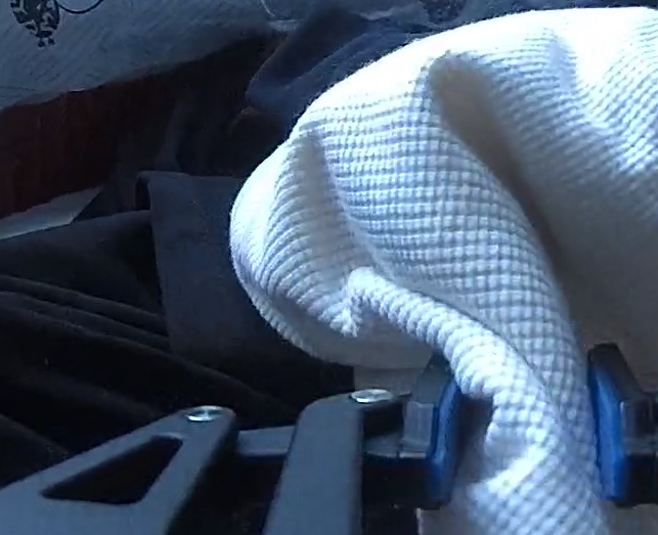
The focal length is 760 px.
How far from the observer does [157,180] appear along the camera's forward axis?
300 millimetres

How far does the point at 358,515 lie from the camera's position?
0.079 meters

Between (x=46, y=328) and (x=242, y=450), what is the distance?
130 mm

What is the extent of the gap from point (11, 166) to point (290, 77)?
6.72 inches

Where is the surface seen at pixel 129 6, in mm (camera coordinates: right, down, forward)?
(-116, -138, 399)

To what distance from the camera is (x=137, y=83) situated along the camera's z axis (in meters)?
0.422

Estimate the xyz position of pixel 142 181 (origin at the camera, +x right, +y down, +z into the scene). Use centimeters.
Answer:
(-7.6, -3.3, 30.2)

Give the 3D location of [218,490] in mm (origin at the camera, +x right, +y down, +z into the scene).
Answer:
(-14, 27, 90)

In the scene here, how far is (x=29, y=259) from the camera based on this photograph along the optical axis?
0.847 ft

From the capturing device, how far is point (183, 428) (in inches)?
3.95

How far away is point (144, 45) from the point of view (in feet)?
1.355

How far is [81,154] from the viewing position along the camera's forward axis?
41.6 centimetres

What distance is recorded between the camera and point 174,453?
0.093m

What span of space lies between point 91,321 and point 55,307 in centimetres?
1.2

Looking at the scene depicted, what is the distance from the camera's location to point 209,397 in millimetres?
230
